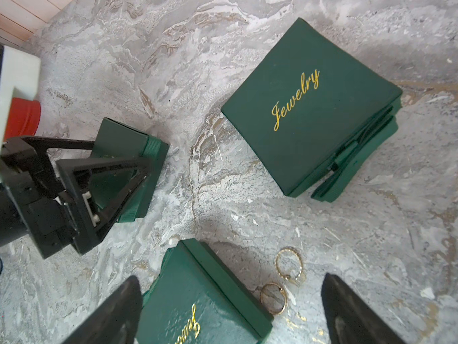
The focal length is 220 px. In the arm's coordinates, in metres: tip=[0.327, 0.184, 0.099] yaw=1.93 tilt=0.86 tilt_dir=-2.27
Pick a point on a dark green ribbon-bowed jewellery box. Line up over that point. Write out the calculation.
Dark green ribbon-bowed jewellery box: at (312, 108)
Where the gripper would land: (293, 260)
Error right in the image ≈ 0.028 m
Error up in the image ≈ 0.093 m
Image right, in the arm's axes = (cos(yaw), sin(yaw)) = (cos(1.93), sin(1.93)) = (-0.352, 0.936)
Image up, in the arm's axes = (-sin(yaw), cos(yaw)) = (-0.936, -0.352)
Move = error right × image right + error up × image up = 0.028 × (-0.352, 0.936) + 0.093 × (-0.936, -0.352) = (-0.097, -0.007) m
New position = tip + move = (0.327, 0.184) + (-0.097, -0.007) = (0.230, 0.177) m
Distance to move = √((-0.097)² + (-0.007)²) = 0.097 m
Lined up before the move (within 0.02 m)? 0.097 ≥ 0.02, so no
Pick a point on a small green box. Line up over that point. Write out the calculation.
Small green box: at (121, 141)
Where the gripper would land: (293, 260)
Error right in the image ≈ -0.166 m
Error up in the image ≈ 0.103 m
Image right, in the arm's axes = (cos(yaw), sin(yaw)) = (cos(1.93), sin(1.93)) = (-0.352, 0.936)
Image up, in the arm's axes = (-sin(yaw), cos(yaw)) = (-0.936, -0.352)
Move = error right × image right + error up × image up = -0.166 × (-0.352, 0.936) + 0.103 × (-0.936, -0.352) = (-0.038, -0.192) m
New position = tip + move = (0.327, 0.184) + (-0.038, -0.192) = (0.289, -0.008) m
Distance to move = √((-0.038)² + (-0.192)²) = 0.196 m
Lined up before the move (within 0.02 m)? 0.196 ≥ 0.02, so no
